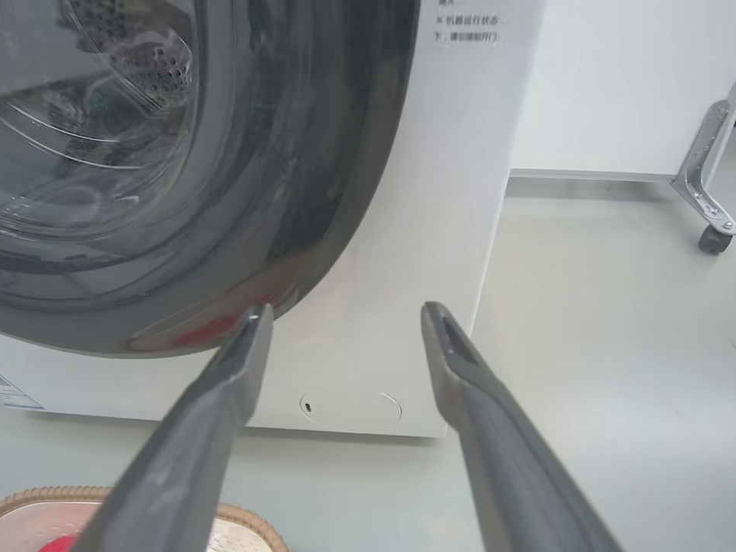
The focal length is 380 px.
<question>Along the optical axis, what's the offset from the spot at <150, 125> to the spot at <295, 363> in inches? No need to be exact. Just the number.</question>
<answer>4</answer>
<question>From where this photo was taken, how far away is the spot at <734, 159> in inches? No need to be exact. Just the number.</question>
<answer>43</answer>
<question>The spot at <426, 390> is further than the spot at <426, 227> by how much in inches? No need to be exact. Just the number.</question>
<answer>5</answer>
